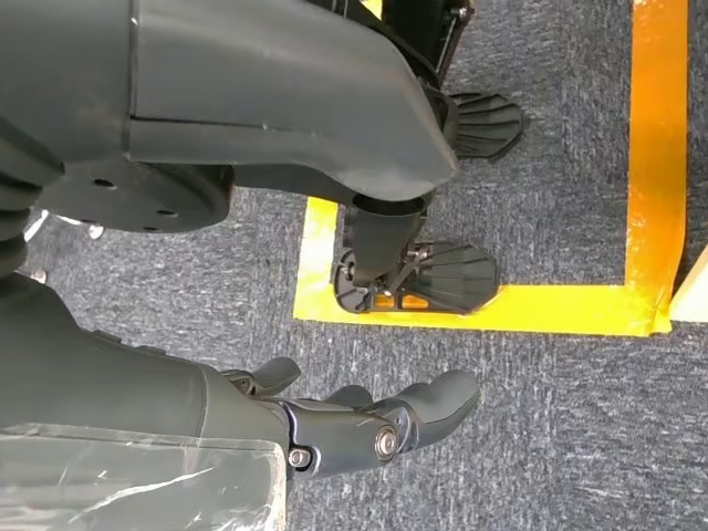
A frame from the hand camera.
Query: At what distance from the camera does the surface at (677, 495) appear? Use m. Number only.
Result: 0.498
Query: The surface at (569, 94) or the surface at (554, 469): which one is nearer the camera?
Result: surface at (554, 469)
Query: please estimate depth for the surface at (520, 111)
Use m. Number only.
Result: 0.667
